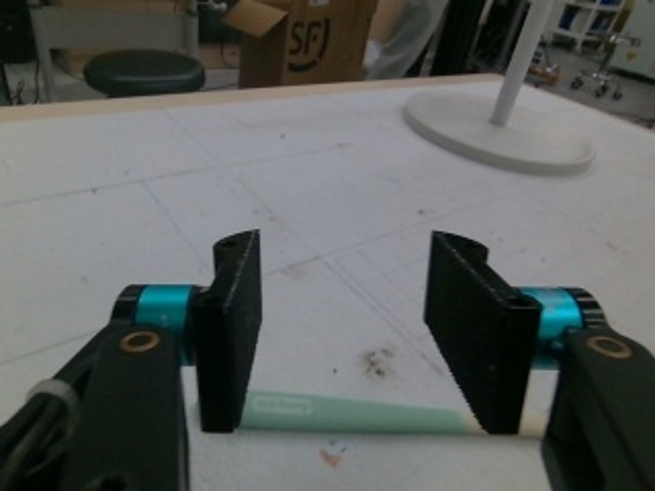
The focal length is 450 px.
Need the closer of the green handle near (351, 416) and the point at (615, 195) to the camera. green handle near (351, 416)
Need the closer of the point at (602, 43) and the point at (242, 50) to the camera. point at (242, 50)
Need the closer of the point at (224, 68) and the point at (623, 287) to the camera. point at (623, 287)
